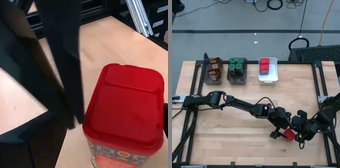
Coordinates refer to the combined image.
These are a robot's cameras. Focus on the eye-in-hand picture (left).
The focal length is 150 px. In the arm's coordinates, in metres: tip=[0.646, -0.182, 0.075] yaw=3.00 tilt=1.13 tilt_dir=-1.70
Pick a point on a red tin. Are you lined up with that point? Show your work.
Red tin: pixel (125, 112)
Spot straight below the gripper: (114, 112)
Error right in the picture ≈ 0.005 m
Error up in the picture ≈ -0.011 m
Picture right, in the arm's axes = (cos(yaw), sin(yaw)) = (cos(3.00), sin(3.00)) = (-0.990, 0.141)
Picture up, in the arm's axes = (-sin(yaw), cos(yaw)) = (-0.141, -0.990)
Move = error right × picture right + error up × picture up = 0.005 × (-0.990, 0.141) + (-0.011) × (-0.141, -0.990) = (-0.003, 0.012) m
Target = tip + move = (0.646, -0.182) + (-0.003, 0.012) = (0.643, -0.170) m
Distance to move = √((-0.003)² + 0.012²) = 0.012 m
Lined up (within 0.02 m)? 0.012 < 0.02, so yes
